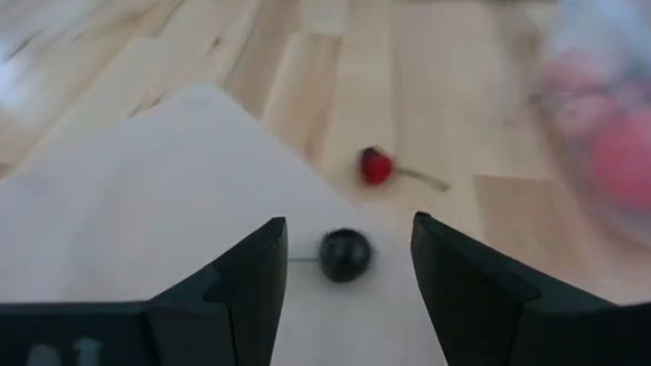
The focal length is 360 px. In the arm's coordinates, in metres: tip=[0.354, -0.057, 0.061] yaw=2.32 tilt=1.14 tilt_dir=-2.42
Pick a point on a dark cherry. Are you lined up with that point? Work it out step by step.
Dark cherry: at (345, 255)
Where the gripper would land if it went straight down: (328, 323)
Gap right in the picture ≈ 0.006 m
Gap up in the picture ≈ 0.021 m
Picture right, in the arm's axes = (cos(yaw), sin(yaw)) = (cos(2.32), sin(2.32)) = (-0.681, 0.732)
Picture up, in the arm's axes = (-sin(yaw), cos(yaw)) = (-0.732, -0.681)
Move = gap right × picture right + gap up × picture up = 0.006 × (-0.681, 0.732) + 0.021 × (-0.732, -0.681) = (-0.019, -0.010) m
Target = tip + move = (0.354, -0.057) + (-0.019, -0.010) = (0.335, -0.067) m
Distance to move = √((-0.019)² + (-0.010)²) = 0.021 m
Lined up (within 0.02 m)? 0.021 ≥ 0.02, so no
